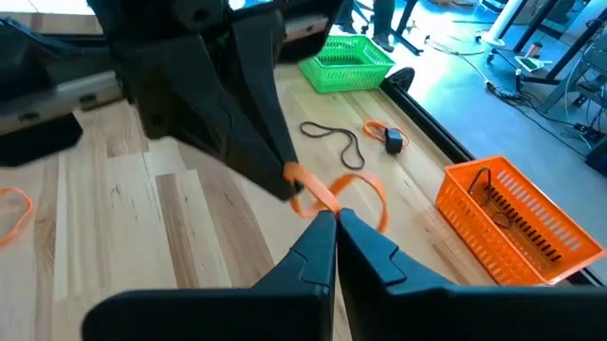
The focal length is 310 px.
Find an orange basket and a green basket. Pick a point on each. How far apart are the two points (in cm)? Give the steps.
Orange basket: at (529, 244), depth ≈ 38.1 cm
Green basket: at (351, 66), depth ≈ 49.7 cm
Difference across the image ≈ 33.4 cm
Depth difference = 49.7 - 38.1 = 11.6 cm
Straight-line distance = √(difference across the image² + depth difference²) = √(33.4² + 11.6²) = 35.4 cm
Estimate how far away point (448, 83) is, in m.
2.652
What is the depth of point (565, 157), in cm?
220.5
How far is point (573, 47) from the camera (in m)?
2.663
